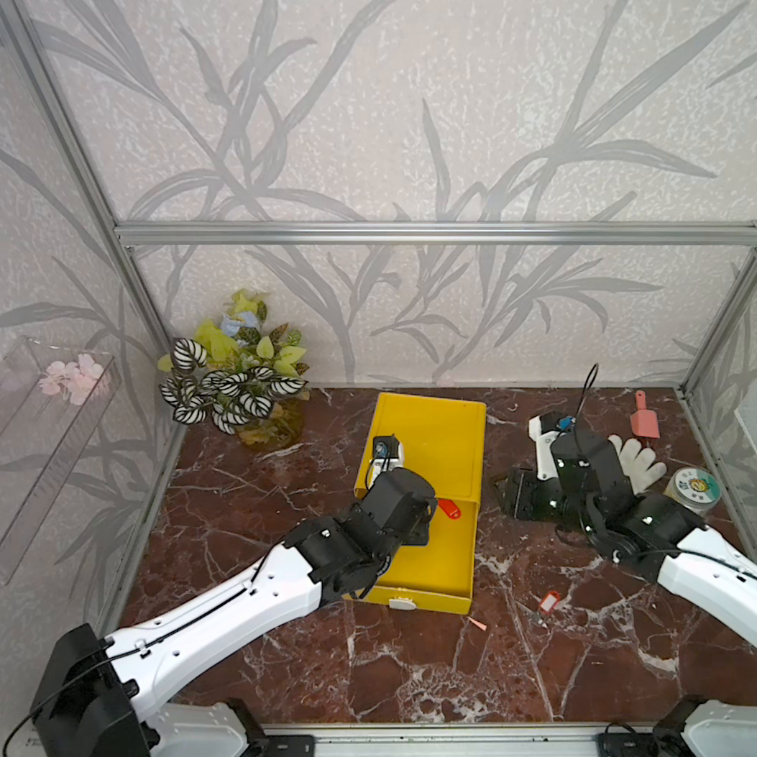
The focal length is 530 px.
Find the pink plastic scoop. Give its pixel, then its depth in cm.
(645, 425), 113.2 cm
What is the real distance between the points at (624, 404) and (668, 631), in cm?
51.5
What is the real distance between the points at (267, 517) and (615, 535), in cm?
67.6
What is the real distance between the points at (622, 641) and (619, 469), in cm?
43.5
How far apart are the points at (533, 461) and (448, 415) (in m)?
0.301
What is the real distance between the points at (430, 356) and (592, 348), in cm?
36.5
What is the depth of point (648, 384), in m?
1.262
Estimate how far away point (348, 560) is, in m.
0.533
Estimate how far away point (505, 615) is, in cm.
89.3
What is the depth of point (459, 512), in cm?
84.0
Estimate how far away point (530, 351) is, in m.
1.204
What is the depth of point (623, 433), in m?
1.147
